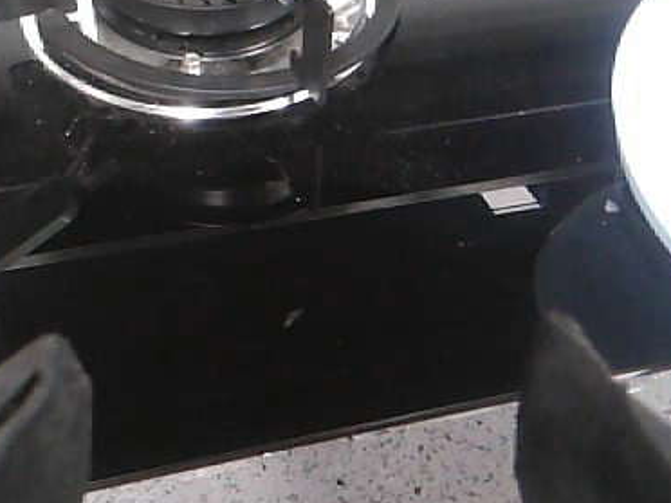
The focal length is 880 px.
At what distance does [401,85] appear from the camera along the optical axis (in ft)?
1.322

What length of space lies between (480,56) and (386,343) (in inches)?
6.71

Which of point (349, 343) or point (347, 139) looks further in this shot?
point (347, 139)

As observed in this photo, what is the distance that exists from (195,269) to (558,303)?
0.444 ft

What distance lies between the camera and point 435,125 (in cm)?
38.7

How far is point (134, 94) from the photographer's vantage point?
37.6 cm

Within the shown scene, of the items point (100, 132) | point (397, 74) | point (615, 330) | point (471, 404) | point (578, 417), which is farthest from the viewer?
point (397, 74)

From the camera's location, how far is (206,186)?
14.06 inches

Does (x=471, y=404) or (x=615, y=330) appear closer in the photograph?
(x=471, y=404)

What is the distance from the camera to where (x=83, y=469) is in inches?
4.40

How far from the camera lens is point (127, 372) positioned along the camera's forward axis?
0.993 ft

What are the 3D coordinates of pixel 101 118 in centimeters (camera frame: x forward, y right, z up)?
(37.9, -10.1, 5.8)

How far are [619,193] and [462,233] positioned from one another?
0.237ft

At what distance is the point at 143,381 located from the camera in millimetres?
301

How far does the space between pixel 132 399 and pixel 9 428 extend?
213 mm

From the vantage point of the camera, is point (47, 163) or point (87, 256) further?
point (47, 163)

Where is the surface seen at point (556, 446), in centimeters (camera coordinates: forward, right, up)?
(10.6, 2.6, -2.3)

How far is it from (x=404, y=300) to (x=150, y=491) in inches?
4.39

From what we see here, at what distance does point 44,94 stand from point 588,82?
24.7 cm

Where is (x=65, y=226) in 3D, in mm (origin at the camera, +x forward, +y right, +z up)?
(341, -104, 10)

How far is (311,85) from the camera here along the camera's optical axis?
1.256ft

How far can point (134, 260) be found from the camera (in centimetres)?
33.2

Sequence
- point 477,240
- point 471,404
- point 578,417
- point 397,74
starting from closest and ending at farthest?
1. point 578,417
2. point 471,404
3. point 477,240
4. point 397,74
